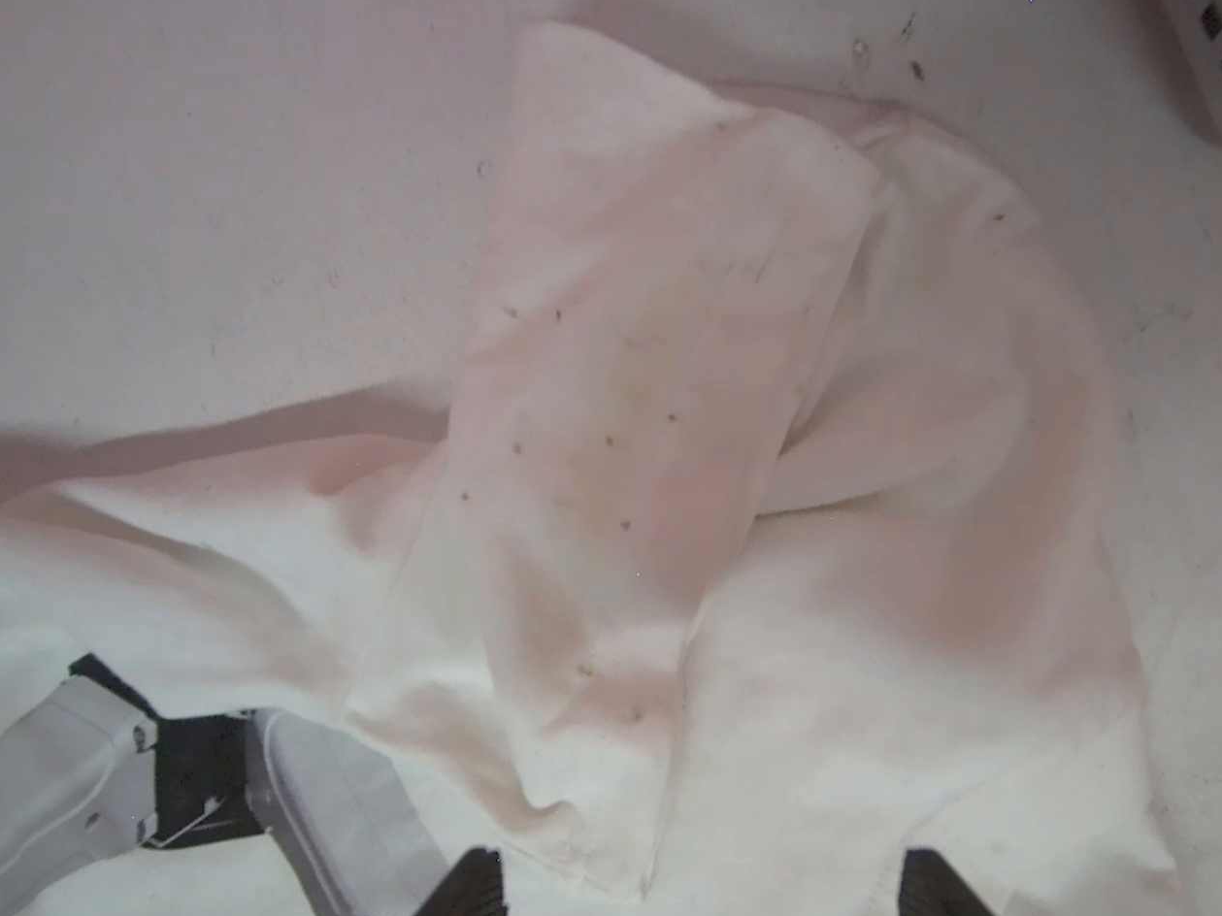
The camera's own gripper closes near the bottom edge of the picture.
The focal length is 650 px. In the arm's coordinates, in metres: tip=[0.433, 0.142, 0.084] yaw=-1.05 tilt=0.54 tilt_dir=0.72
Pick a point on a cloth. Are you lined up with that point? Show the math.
Cloth: pixel (719, 627)
Spot straight below the gripper: (717, 747)
Gap right in the image ≈ 0.000 m
Gap up in the image ≈ 0.028 m
Image right, in the arm's axes = (cos(yaw), sin(yaw)) = (cos(-1.05), sin(-1.05)) = (0.498, -0.867)
Image up, in the arm's axes = (-sin(yaw), cos(yaw)) = (0.867, 0.498)
Move = gap right × image right + gap up × image up = 0.000 × (0.498, -0.867) + 0.028 × (0.867, 0.498) = (0.024, 0.014) m
New position = tip + move = (0.433, 0.142) + (0.024, 0.014) = (0.457, 0.156) m
Distance to move = √(0.024² + 0.014²) = 0.028 m
Lined up (within 0.02 m)? 0.028 ≥ 0.02, so no
